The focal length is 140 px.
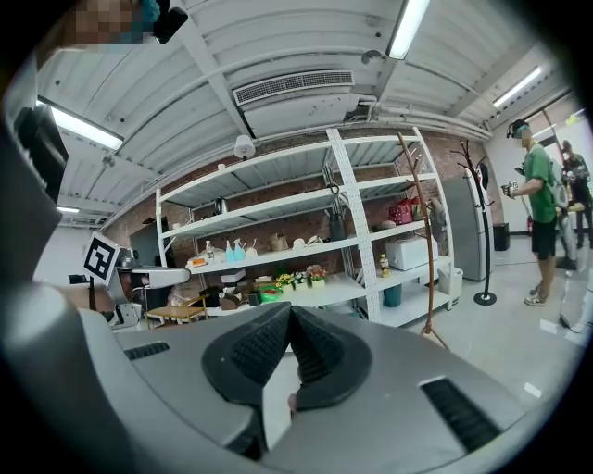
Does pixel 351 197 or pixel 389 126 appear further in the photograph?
pixel 389 126

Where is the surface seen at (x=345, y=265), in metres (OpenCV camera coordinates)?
(0.616, 0.333, 1.598)

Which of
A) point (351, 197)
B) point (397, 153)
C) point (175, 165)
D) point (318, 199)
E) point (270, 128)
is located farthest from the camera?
point (175, 165)

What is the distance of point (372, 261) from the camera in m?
1.01

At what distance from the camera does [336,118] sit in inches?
58.48

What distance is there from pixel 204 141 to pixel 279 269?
88.02 inches

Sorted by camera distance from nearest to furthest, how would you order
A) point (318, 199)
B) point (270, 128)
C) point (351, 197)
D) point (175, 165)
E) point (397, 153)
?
point (351, 197) < point (318, 199) < point (397, 153) < point (270, 128) < point (175, 165)

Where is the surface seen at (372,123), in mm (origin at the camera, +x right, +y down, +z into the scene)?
(1111, -1609, 1511)

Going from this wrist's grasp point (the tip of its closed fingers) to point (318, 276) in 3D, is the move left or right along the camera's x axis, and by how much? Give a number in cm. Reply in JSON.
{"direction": "right", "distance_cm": 23.7}

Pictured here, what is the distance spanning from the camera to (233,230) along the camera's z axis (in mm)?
1803

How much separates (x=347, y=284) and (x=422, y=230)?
1380 mm

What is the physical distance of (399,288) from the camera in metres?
1.19

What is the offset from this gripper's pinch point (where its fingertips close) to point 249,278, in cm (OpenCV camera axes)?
(-56.2, 48.2, 165.0)

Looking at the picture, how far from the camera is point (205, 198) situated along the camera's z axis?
1627mm

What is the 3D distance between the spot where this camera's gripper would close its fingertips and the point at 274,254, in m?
1.01

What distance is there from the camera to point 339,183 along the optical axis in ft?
5.44

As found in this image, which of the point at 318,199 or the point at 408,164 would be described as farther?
the point at 408,164

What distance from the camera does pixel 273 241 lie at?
142.6 centimetres

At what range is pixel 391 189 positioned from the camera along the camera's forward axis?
53.94 inches

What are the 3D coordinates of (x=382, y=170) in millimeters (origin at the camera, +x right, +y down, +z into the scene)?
(1203, -902, 1617)

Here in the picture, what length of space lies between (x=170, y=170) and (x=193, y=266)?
187.4cm

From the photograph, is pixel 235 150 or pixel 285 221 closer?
pixel 235 150

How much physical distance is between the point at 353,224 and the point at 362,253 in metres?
0.73

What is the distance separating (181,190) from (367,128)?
2.59 m

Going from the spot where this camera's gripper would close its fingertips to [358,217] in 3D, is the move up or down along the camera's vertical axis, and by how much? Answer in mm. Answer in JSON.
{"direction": "up", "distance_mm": 210}

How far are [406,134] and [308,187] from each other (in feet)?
6.32

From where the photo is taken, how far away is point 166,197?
1.21 m
